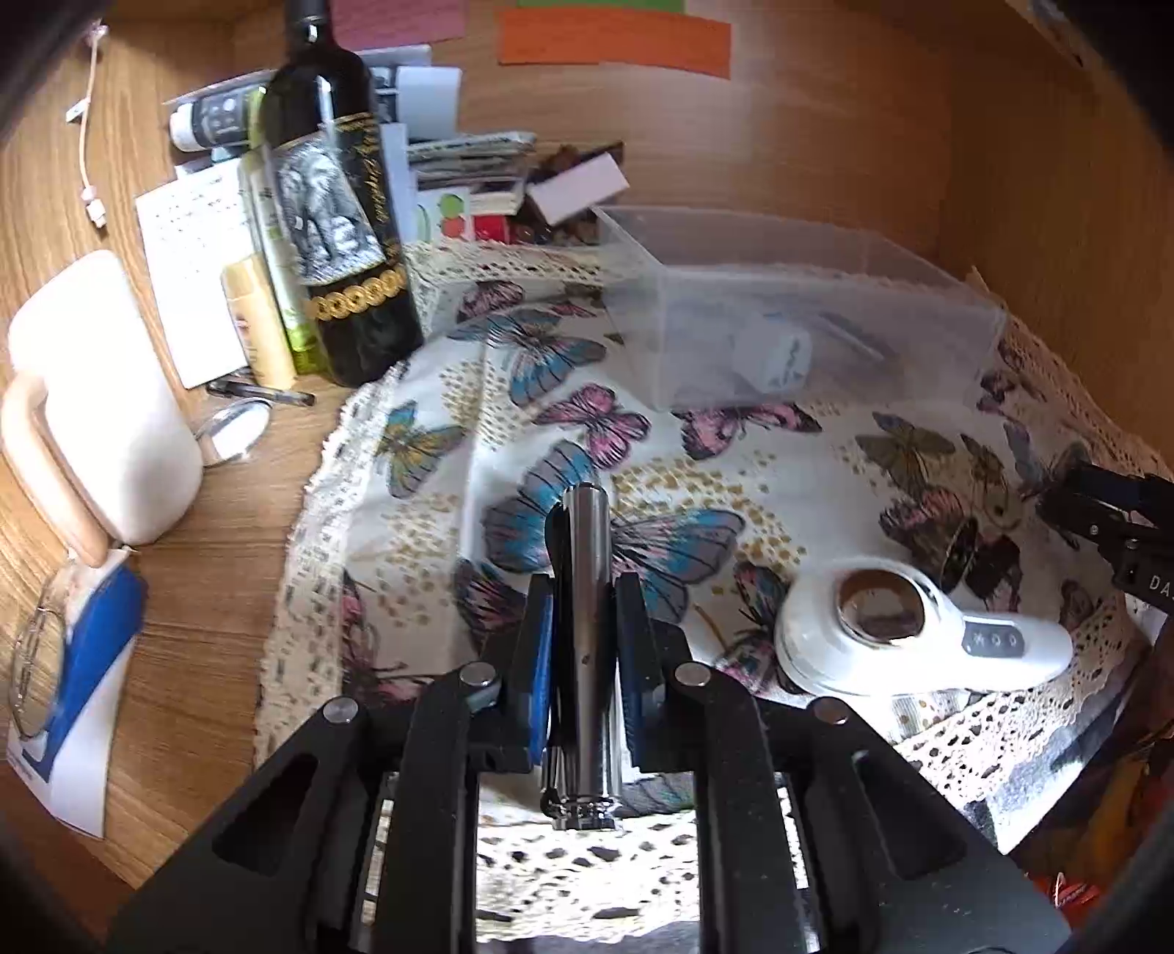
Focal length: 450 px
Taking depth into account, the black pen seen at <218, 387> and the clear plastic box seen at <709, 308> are 35 cm apart.
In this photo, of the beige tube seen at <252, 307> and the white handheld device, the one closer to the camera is the white handheld device.
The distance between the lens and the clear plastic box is 18 cm.
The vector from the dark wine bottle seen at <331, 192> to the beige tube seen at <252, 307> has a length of 10 cm.
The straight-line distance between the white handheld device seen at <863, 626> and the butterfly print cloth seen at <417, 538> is 14 cm.
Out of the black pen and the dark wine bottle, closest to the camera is the dark wine bottle.
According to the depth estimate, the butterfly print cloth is 15 cm from the camera.
